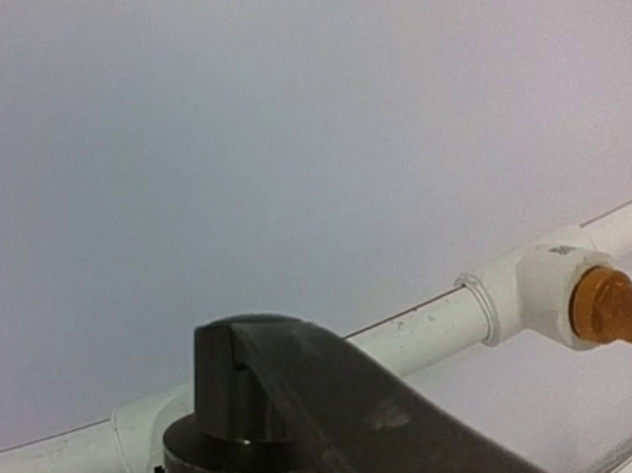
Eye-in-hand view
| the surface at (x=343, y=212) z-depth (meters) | 0.469 |
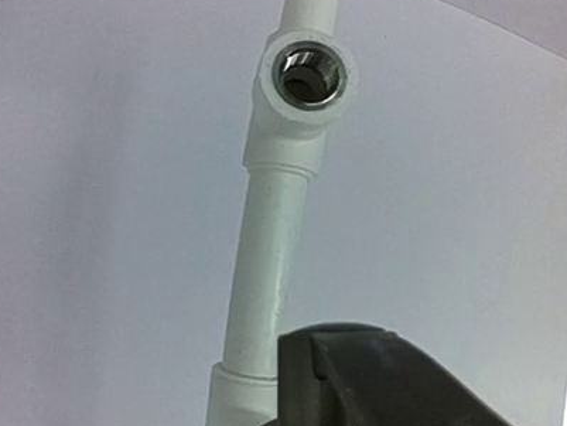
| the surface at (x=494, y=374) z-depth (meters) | 0.565 |
